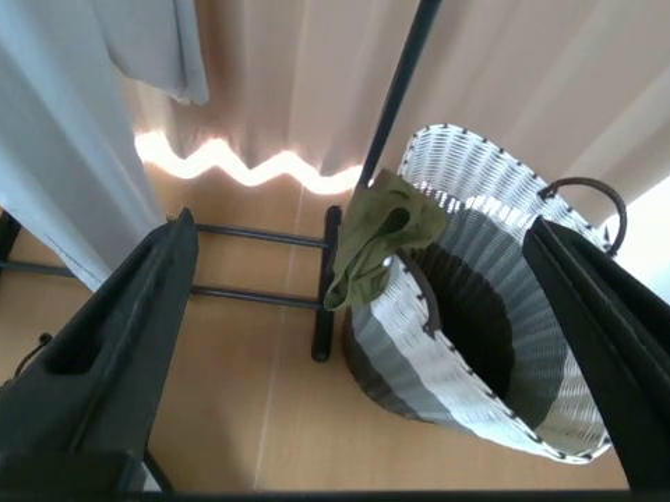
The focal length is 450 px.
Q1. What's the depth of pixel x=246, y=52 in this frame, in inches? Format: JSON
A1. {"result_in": 31.8}

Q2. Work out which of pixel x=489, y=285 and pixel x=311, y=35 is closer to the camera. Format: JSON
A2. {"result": "pixel x=311, y=35"}

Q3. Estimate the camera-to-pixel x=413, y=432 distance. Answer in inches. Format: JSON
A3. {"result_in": 37.1}

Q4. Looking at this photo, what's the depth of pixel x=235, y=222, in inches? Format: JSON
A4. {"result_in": 43.5}

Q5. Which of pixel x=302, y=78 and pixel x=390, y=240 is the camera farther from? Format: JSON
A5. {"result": "pixel x=302, y=78"}

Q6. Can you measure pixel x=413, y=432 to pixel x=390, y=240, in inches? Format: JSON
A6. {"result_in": 21.7}

